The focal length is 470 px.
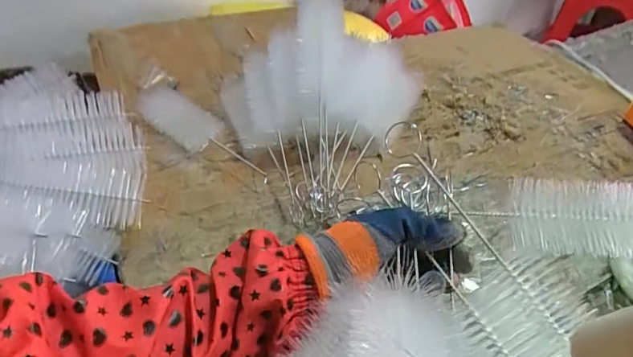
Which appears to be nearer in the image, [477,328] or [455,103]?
[477,328]

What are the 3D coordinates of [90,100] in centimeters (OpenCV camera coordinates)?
(-26.0, -8.9, 53.6)

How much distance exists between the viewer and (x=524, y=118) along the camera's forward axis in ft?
2.294

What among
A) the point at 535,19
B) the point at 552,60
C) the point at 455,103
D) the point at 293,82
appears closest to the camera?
the point at 293,82

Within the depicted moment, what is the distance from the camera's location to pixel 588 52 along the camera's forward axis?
0.894m

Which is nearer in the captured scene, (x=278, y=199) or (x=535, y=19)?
(x=278, y=199)

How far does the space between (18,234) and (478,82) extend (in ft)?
2.236

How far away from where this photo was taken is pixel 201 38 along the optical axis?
0.862 m

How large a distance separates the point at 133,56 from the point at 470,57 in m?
0.612

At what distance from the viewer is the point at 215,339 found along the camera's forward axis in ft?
0.970

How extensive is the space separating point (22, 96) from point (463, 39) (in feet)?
2.293

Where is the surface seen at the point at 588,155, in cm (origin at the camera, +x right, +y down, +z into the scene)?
(37.0, -3.1, 63.4)

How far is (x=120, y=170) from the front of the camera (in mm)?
550

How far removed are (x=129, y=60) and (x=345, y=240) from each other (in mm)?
694

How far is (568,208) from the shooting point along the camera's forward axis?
38.0 centimetres

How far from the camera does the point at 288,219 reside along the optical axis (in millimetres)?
563

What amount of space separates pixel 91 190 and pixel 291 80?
0.294 metres

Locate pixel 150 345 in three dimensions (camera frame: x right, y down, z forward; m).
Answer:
(-0.100, 0.101, 0.281)

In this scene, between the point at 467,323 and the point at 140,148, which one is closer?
the point at 467,323

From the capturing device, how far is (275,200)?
0.594 m

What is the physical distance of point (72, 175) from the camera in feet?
1.685

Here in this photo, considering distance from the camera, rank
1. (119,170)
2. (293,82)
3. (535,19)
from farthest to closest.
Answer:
1. (535,19)
2. (293,82)
3. (119,170)

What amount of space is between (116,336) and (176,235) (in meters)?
0.279
